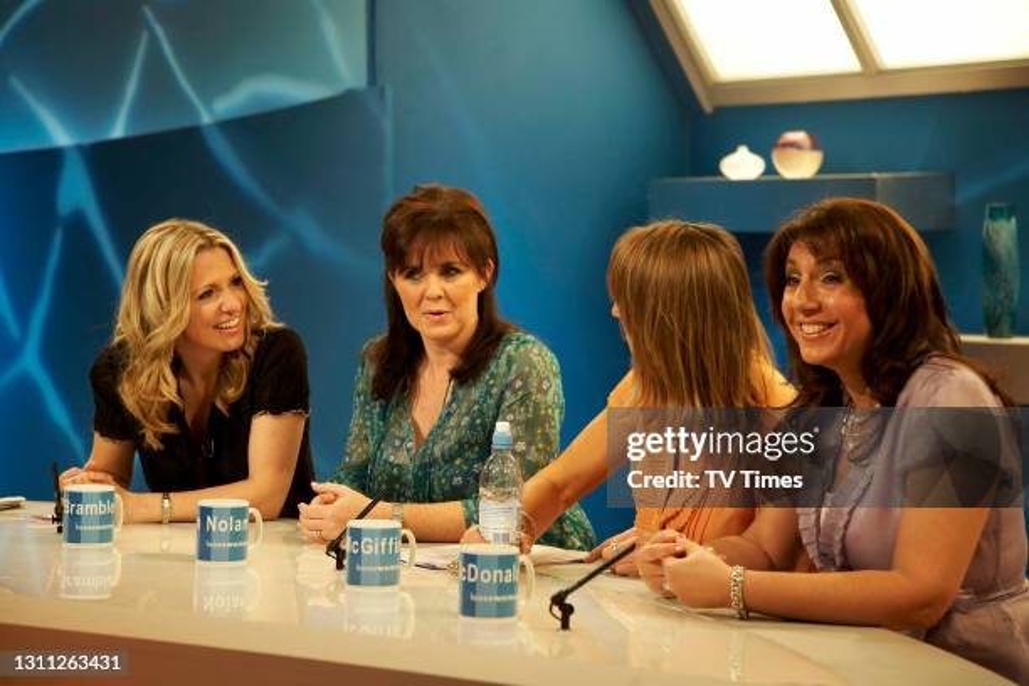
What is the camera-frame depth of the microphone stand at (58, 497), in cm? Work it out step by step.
Opposite edges: (57, 462), (57, 532)
Physical size parallel to the image plane ~ 14.5 cm
Size in pixels = 532 - 462 = 70 px
Focal length ~ 1520 px
Depth = focal length * physical size / size in pixels = 1520 * 14.5 / 70 = 314.9 cm
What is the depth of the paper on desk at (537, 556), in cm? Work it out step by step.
Opposite edges: (416, 559), (586, 557)
Physical size parallel to the image plane ~ 31.9 cm
Size in pixels = sqrt((586 - 416)**2 + (559 - 557)**2) = 170 px
Depth = focal length * physical size / size in pixels = 1520 * 31.9 / 170 = 285.2 cm
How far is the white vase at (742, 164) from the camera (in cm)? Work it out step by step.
Opposite edges: (718, 164), (766, 164)
Physical size parallel to the image plane ~ 17.7 cm
Size in pixels = 766 - 718 = 48 px
Depth = focal length * physical size / size in pixels = 1520 * 17.7 / 48 = 560.5 cm
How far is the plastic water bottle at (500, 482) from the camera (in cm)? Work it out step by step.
Opposite edges: (503, 421), (497, 543)
Physical size parallel to the image plane ~ 24.2 cm
Size in pixels = sqrt((503 - 497)**2 + (543 - 421)**2) = 122 px
Depth = focal length * physical size / size in pixels = 1520 * 24.2 / 122 = 301.5 cm
